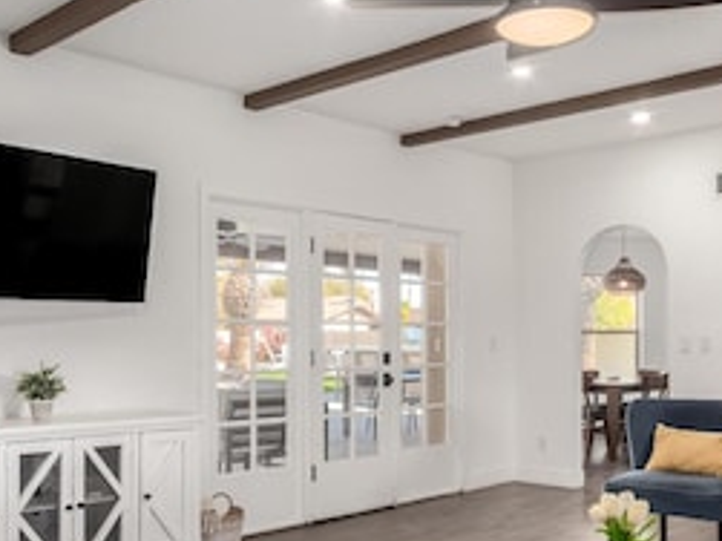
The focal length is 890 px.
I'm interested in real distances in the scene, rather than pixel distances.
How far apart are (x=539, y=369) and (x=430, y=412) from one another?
1.13m

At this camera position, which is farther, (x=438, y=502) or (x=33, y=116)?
(x=438, y=502)

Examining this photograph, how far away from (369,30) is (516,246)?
11.5 ft

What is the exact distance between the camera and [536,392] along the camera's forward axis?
7383 mm

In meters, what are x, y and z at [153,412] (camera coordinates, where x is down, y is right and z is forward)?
(0.79, -1.12, 4.84)

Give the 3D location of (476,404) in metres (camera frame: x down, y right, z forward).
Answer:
(1.11, 0.95, 7.15)

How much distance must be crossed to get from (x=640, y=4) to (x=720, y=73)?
214cm

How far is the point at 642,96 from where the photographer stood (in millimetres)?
5403

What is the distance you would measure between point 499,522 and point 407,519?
2.06ft

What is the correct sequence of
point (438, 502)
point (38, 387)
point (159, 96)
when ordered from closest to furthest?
point (38, 387), point (159, 96), point (438, 502)

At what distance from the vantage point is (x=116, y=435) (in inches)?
172

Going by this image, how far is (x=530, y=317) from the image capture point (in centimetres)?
749

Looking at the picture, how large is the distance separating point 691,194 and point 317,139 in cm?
277

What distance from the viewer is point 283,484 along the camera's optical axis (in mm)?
5738

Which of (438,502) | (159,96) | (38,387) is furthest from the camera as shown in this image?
(438,502)

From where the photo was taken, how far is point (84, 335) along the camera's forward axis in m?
4.87

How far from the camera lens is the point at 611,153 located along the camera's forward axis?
7.01 metres

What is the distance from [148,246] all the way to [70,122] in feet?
2.50

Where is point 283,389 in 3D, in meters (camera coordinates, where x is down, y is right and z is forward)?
(0.80, -0.50, 5.82)

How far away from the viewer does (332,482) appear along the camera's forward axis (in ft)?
19.8

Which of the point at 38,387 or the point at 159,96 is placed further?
the point at 159,96

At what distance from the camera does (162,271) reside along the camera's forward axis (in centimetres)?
523

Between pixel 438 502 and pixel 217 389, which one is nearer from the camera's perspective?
pixel 217 389
